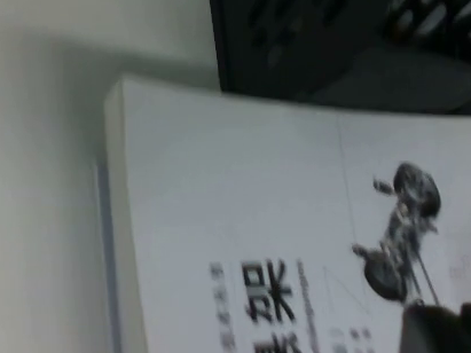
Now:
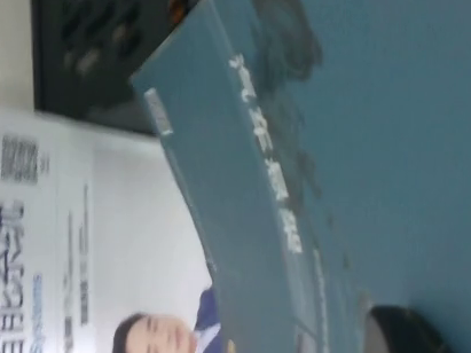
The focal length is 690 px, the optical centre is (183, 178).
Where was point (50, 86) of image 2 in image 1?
[238, 85]
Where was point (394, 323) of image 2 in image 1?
on the gripper
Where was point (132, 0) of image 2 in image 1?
out of view
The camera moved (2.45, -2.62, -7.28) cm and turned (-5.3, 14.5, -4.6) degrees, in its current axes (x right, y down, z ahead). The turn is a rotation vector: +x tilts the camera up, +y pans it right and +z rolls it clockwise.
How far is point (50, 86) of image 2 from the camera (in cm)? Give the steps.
Match in image 1: (238, 85)
Lens distortion: small
Without the rotation = (238, 85) rotated by (5.3, -14.5, 4.6) degrees = (72, 15)
Disparity in y = 15 - 86 = -71 px
Pixels from centre = 15 - 178 = -163 px
Depth = (focal length * move down - pixels from centre * move ahead) / disparity = (690 * (-2.62) - (-163) * (-7.28)) / (-71) = (-1807.8 - 1186.64) / (-71) = -2994.44 / (-71) = 42.2 cm
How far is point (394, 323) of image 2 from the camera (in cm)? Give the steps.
Match in image 1: it moves with the camera, so can't triangulate
Estimated depth ≈ 10.2 cm
